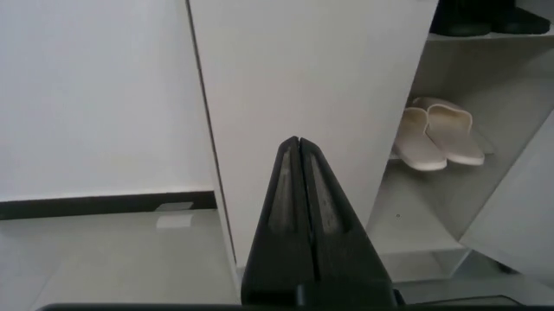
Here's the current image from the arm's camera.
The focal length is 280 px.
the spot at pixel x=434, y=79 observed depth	0.696 m
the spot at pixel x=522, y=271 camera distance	0.589 m
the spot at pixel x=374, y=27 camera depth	0.342 m
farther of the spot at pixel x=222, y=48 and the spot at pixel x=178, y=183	the spot at pixel x=178, y=183
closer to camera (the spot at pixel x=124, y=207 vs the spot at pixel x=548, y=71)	the spot at pixel x=548, y=71
